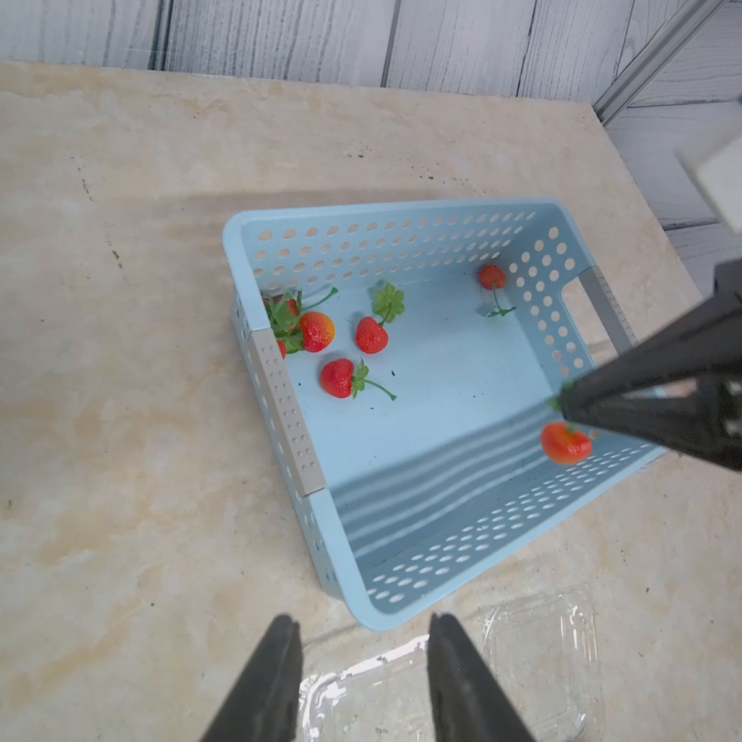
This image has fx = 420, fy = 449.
1. Lateral offset, tool tip to the red berry @ column 370, row 333? Answer in centimeters. Use signs: + is right.
+1.7
2. Does the light blue basket @ column 423, row 483 lie left or right of the jaws?
right
3. Find: distance between gripper tips and the strawberry @ column 345, row 377. Answer in centimeters.
19.5
4. What forward distance along the gripper's pointing direction separates the fingertips from the light blue basket @ column 423, row 483? Answer in centimeters.
17.5
